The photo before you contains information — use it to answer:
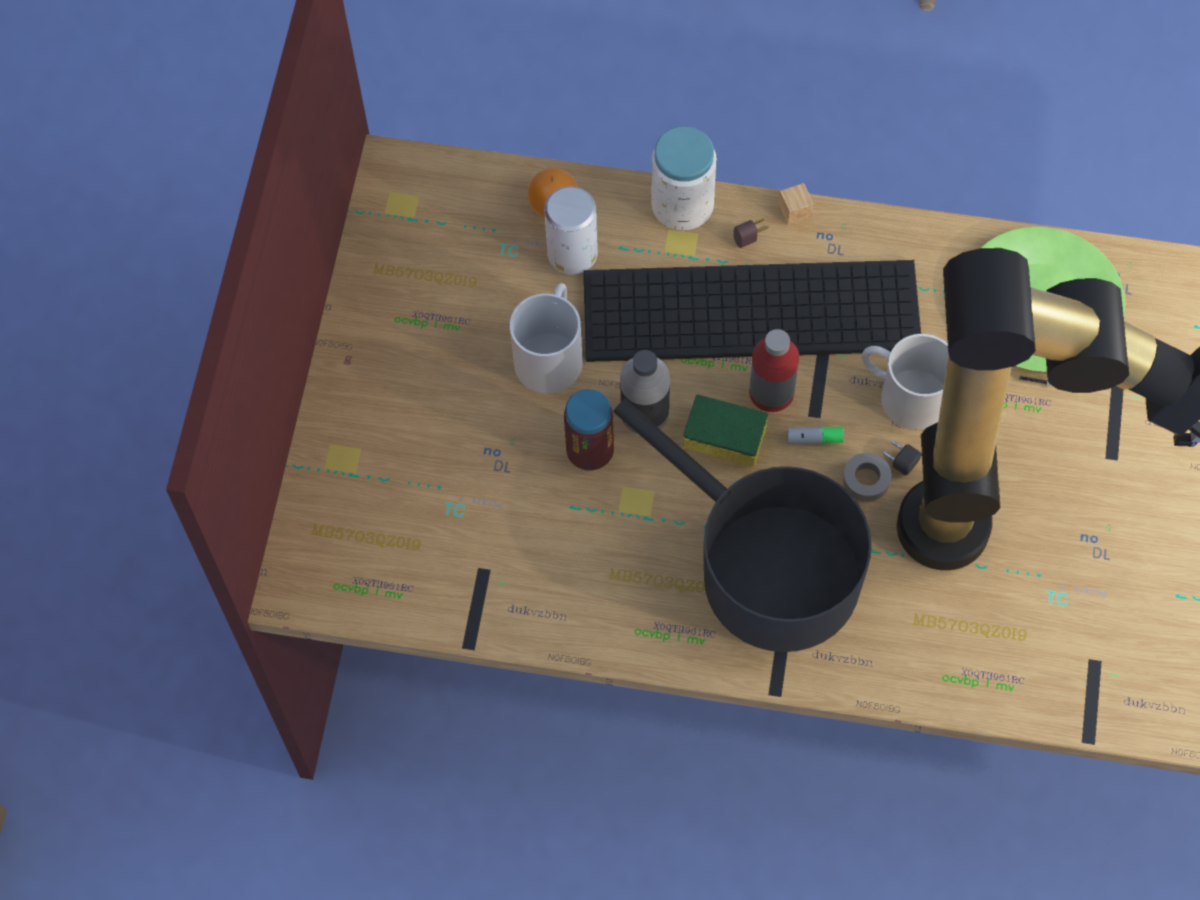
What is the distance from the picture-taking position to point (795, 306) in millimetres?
3009

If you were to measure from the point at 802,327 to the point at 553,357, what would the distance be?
0.339 meters

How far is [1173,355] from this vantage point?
2524mm

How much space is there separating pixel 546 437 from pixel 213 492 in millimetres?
516

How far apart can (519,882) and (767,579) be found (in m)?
0.760

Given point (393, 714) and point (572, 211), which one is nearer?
point (572, 211)

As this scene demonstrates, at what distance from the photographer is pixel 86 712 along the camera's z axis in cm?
348.5

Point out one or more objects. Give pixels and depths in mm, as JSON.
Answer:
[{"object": "mug", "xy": [912, 379], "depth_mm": 2974}, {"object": "bottle", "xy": [647, 387], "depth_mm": 2849}]

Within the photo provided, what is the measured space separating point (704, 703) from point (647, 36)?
120.1 centimetres

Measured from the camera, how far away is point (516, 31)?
3.984 metres

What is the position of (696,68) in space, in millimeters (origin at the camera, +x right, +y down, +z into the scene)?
(164, -649, 3946)

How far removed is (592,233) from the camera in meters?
2.978

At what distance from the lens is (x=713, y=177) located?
117.92 inches

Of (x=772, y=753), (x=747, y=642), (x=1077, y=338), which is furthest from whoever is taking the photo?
(x=772, y=753)

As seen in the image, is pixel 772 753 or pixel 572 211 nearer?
pixel 572 211

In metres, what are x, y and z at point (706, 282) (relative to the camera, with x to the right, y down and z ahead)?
(0.139, -0.219, 3.026)

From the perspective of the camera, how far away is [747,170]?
3860mm

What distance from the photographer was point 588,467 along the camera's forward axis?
2.918 metres
